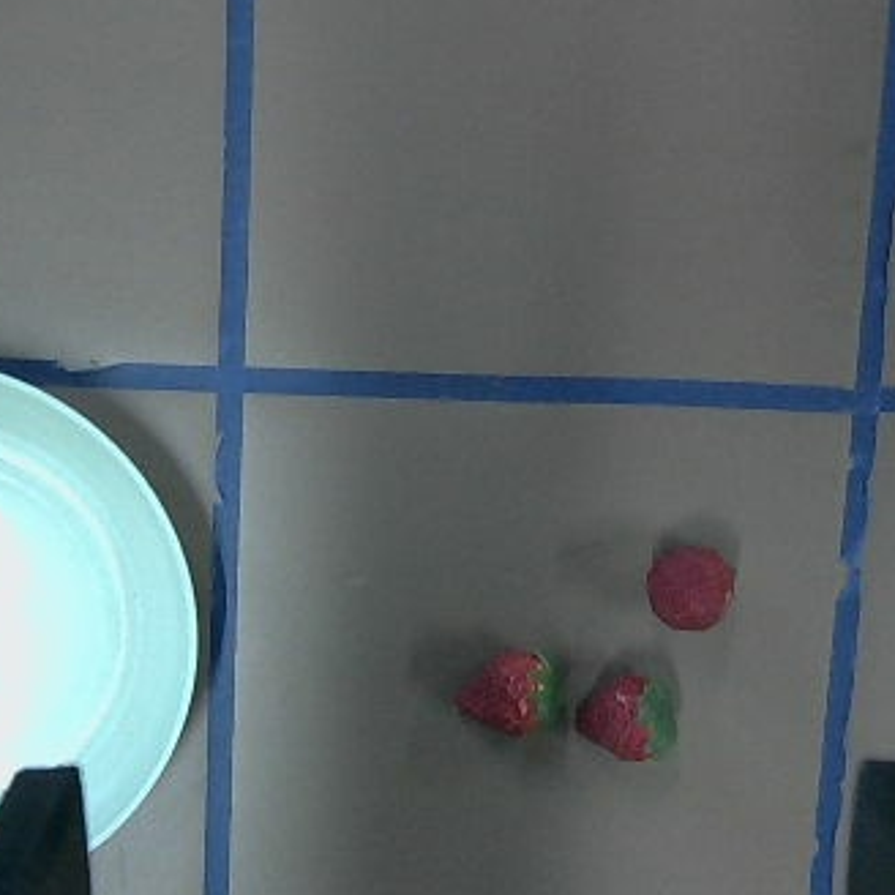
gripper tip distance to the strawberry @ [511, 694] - 12 inches
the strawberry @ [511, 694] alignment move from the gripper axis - right 1 inch and down 4 inches
